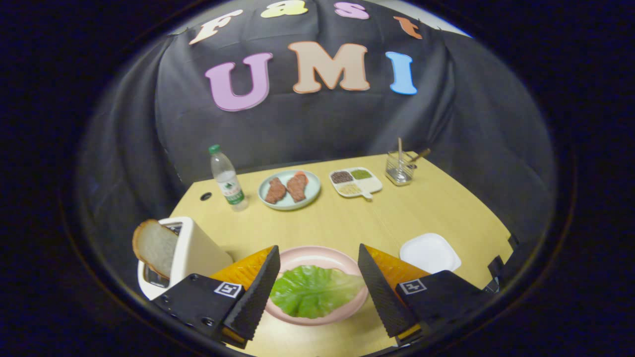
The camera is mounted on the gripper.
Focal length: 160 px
What's the distance from my viewpoint to the spot at pixel column 272, row 213? Roughly is fine. Answer in a sentence.
Answer: That's 451 mm.
Quick sanity check: the spot at pixel column 342, row 288 more than 470 mm out from the camera? Yes or no?
Answer: No.
What depth does the camera see the spot at pixel column 433, row 113 at? Roughly is fine. Tell me briefly.
Answer: 693 mm, roughly.
Tell me how far into the scene the spot at pixel column 210, row 129 sits, measured from the camera. Roughly is fine. Tell me briefly.
Answer: 602 mm or so.
Could you estimate how far the spot at pixel column 252, row 160 is from the camera? Roughly is fine. Answer in a sentence.
Answer: I'd say 753 mm.
What's the camera depth reading for the spot at pixel column 366, row 233? Roughly is fine. Answer in a sentence.
Answer: It's roughly 369 mm from the lens.
Please report the distance between the lens and the spot at pixel column 386, row 113. Roughly is fine. Answer in a sentence.
Answer: Its depth is about 712 mm.
